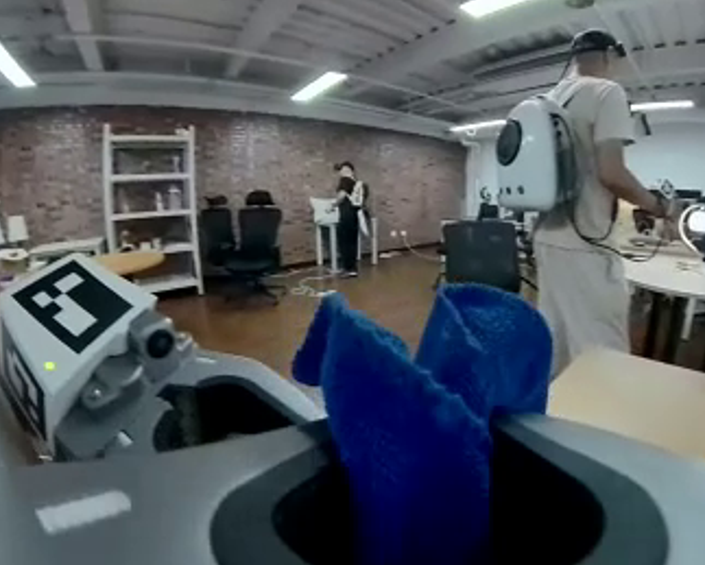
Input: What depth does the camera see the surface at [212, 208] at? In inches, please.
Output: About 163.0 in from the camera.
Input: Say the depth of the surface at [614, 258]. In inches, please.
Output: It's about 33.6 in away.
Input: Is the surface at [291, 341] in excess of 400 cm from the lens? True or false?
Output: False
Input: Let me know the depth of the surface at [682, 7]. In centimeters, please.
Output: Roughly 134.1 cm.
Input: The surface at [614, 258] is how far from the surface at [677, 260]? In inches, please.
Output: Looks like 53.5 in.
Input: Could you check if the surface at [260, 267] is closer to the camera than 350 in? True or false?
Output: True
